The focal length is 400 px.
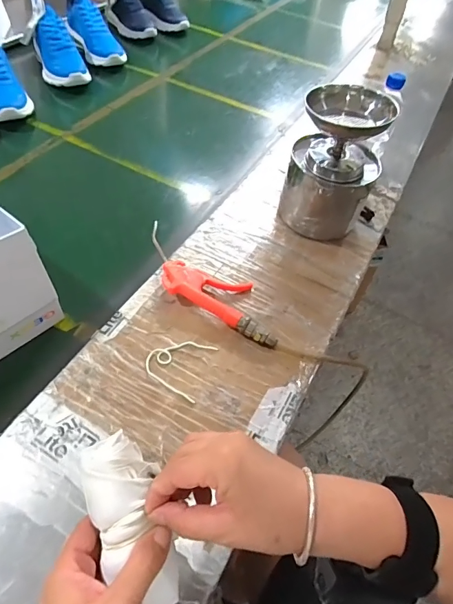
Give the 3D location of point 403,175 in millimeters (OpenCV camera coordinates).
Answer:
(379, -271, 857)

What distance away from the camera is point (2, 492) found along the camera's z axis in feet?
1.321

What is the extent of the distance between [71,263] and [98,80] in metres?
0.701

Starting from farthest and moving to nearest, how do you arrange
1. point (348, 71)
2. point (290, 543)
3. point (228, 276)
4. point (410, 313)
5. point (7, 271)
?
point (410, 313) → point (348, 71) → point (228, 276) → point (7, 271) → point (290, 543)

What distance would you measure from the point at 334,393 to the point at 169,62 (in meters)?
1.197

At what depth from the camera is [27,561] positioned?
368 mm

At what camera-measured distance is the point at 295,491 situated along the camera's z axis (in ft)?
0.876

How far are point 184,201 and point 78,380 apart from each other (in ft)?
1.312

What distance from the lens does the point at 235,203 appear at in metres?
0.722

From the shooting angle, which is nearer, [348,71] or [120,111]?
[120,111]

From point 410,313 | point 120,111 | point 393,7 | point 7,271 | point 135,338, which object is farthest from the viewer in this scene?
point 410,313

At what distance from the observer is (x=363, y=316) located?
1.556 meters

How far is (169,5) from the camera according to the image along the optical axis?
1.211m

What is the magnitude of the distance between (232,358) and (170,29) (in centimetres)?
117.3

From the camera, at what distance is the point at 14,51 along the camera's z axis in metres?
1.111

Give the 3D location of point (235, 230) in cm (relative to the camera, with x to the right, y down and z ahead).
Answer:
(1.4, -12.0, 67.1)

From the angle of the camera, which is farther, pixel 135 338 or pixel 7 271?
pixel 135 338

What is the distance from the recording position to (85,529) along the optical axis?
282 mm

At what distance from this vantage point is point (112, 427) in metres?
0.447

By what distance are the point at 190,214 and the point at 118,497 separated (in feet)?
1.757

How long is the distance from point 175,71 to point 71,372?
0.966m

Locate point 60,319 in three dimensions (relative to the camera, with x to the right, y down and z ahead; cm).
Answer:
(-22.9, 2.4, 55.4)

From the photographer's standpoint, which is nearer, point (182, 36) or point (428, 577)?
point (428, 577)
